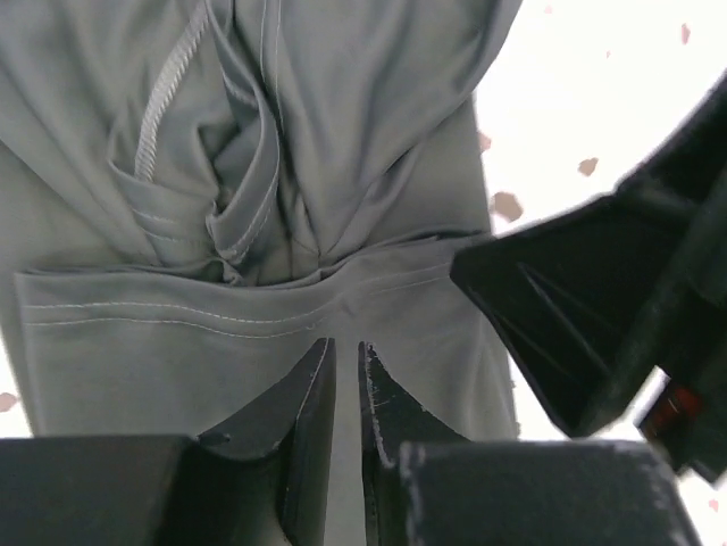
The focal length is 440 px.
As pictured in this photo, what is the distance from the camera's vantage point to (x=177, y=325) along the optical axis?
0.577 feet

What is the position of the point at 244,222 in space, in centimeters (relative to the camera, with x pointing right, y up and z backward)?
(-4.8, 2.1, -17.0)

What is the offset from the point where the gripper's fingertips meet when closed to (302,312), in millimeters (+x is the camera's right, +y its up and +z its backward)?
(-21, 9, -42)

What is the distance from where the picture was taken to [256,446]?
67 mm

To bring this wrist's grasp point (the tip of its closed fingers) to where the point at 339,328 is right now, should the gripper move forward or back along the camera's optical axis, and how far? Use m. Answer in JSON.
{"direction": "forward", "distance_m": 0.056}

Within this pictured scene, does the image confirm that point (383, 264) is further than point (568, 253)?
Yes

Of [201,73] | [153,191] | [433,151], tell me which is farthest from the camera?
[433,151]

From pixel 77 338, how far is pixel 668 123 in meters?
0.343

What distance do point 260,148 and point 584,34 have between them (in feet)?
0.681

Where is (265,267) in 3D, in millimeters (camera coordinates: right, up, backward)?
(-45, 4, -191)

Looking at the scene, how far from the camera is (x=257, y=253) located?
0.608ft

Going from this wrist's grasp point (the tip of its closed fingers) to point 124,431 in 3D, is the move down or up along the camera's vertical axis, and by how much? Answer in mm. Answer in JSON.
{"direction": "down", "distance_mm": 37}

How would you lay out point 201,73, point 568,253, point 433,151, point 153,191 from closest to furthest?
point 568,253, point 153,191, point 201,73, point 433,151

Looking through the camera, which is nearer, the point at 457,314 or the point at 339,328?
the point at 339,328

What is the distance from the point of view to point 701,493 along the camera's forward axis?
313mm

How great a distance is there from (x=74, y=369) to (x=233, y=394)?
0.197ft

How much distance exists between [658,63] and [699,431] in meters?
0.266

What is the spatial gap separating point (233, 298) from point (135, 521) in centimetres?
15.2

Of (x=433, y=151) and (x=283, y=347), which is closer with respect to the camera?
(x=283, y=347)

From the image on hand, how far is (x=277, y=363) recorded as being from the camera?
190mm

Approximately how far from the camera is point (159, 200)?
0.530 ft

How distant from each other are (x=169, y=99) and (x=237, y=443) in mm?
162

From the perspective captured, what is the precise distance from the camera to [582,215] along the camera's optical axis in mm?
114

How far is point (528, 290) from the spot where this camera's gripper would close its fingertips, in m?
0.062

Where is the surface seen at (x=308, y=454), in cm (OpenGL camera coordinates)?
(-1.2, -3.5, -8.6)

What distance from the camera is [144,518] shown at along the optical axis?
3.1 centimetres

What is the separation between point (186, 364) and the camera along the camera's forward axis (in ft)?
0.587
